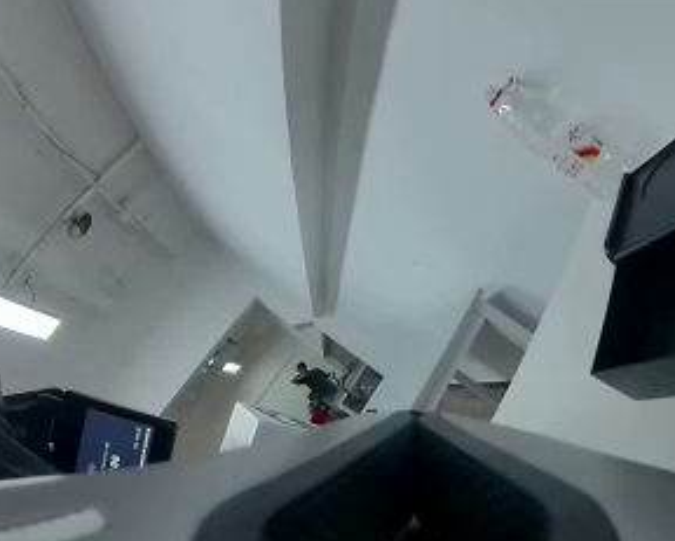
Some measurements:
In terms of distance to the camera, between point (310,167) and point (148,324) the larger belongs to point (148,324).
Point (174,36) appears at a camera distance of 0.94 m.
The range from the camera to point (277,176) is 1.21 m.
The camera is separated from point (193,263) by 3.37 m.
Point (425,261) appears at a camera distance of 1.32 m.
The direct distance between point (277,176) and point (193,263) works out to 2.47 m.
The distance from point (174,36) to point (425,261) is 1.14 m.
